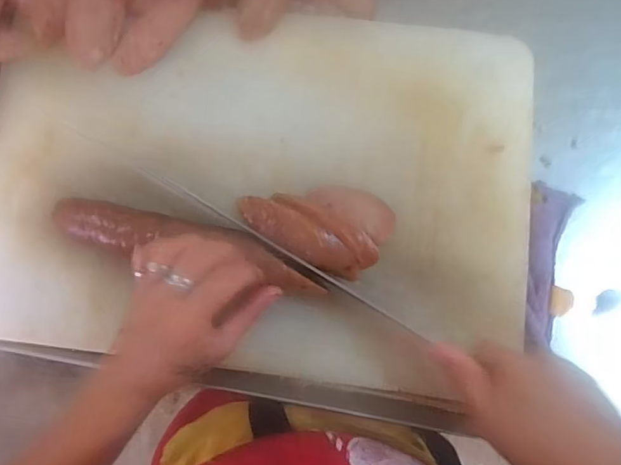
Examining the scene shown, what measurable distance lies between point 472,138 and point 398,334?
168 mm

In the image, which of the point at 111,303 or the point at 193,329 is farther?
the point at 111,303

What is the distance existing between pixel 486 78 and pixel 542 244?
144 mm

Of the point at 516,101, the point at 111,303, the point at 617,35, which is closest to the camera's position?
the point at 111,303

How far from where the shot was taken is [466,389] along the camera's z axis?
335 mm

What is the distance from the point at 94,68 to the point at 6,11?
0.311 feet

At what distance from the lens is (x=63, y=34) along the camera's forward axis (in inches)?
16.01

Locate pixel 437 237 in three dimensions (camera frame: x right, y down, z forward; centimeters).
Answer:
(9.8, 0.4, 40.2)

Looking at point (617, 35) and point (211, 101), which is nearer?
point (211, 101)

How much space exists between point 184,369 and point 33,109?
0.250 meters

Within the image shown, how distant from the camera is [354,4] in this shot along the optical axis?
17.80 inches

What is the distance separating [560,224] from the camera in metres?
0.434

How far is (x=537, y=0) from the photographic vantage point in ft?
1.597

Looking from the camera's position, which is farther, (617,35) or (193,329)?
(617,35)

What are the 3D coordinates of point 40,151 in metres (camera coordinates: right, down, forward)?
(-0.221, -0.067, 0.395)

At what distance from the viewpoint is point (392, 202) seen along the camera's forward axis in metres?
0.403

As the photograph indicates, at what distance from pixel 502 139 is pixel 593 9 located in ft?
0.561

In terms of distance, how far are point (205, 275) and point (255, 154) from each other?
131 mm

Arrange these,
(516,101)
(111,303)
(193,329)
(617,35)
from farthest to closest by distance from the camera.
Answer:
1. (617,35)
2. (516,101)
3. (111,303)
4. (193,329)

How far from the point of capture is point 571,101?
463 millimetres

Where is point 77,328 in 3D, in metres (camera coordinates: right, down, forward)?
(-0.182, 0.075, 0.381)

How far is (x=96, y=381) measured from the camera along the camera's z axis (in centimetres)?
33.1

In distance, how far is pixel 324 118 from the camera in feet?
1.360
